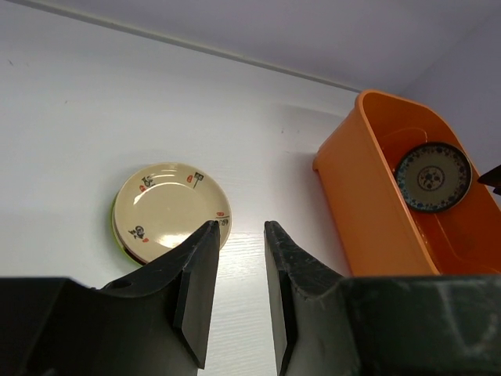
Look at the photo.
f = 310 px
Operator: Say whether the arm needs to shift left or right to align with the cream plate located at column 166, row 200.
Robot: left
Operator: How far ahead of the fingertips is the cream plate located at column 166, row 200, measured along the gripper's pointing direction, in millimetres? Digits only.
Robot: 176
